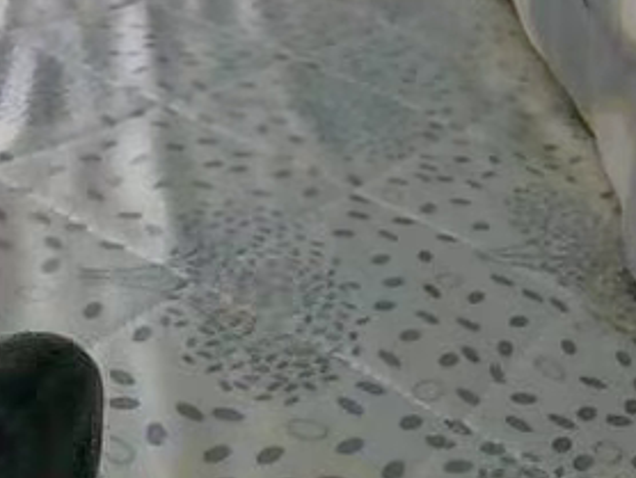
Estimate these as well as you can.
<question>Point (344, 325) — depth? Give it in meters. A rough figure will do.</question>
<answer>Close to 0.31 m.</answer>
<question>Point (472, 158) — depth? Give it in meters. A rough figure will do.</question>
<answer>Close to 0.45 m.</answer>
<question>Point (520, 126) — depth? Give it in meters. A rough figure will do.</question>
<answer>Close to 0.49 m.</answer>
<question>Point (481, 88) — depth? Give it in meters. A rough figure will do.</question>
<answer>Close to 0.52 m.</answer>
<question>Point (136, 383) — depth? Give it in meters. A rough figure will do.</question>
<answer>Close to 0.27 m.</answer>
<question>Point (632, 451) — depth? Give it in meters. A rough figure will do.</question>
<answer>Close to 0.28 m.</answer>
